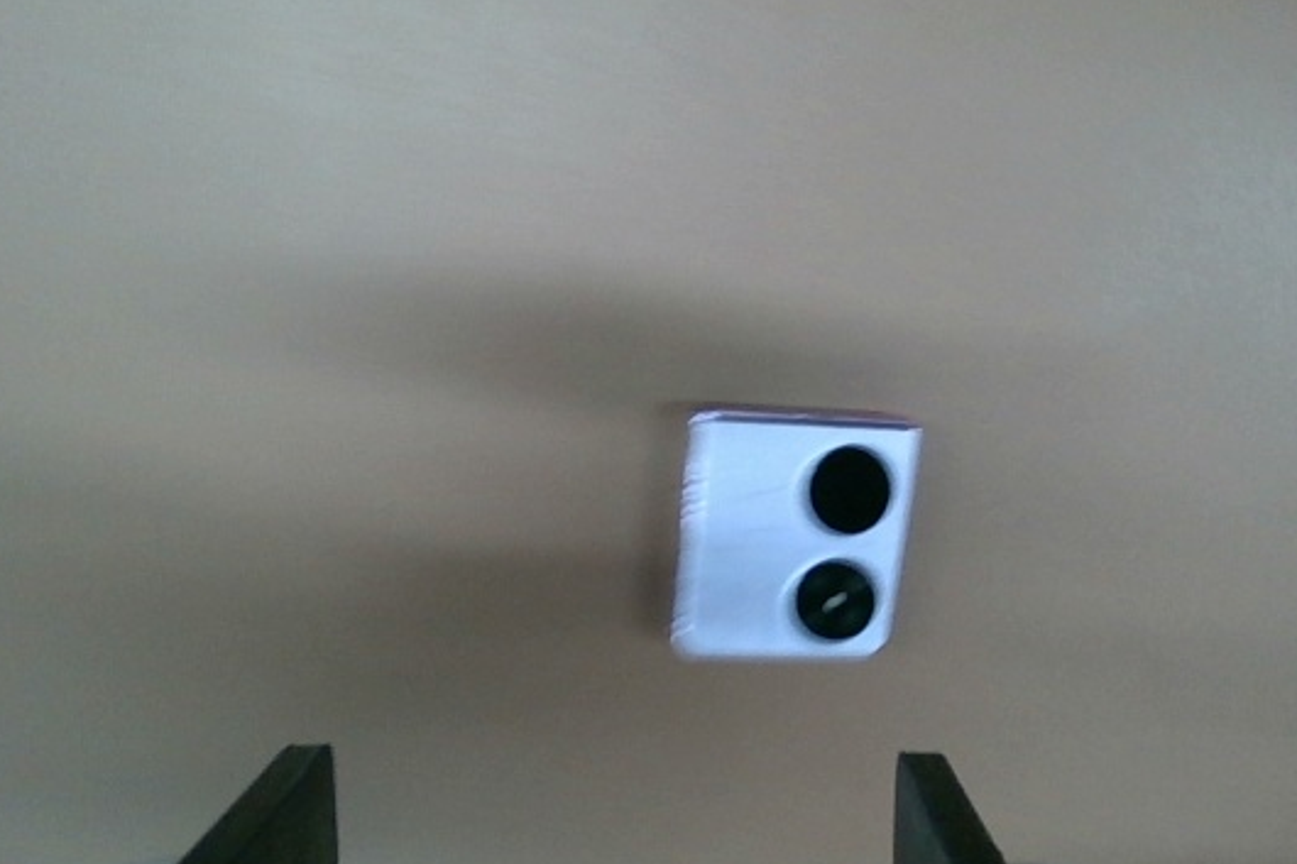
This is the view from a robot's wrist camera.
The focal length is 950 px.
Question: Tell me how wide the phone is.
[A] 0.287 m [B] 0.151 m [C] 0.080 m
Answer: C

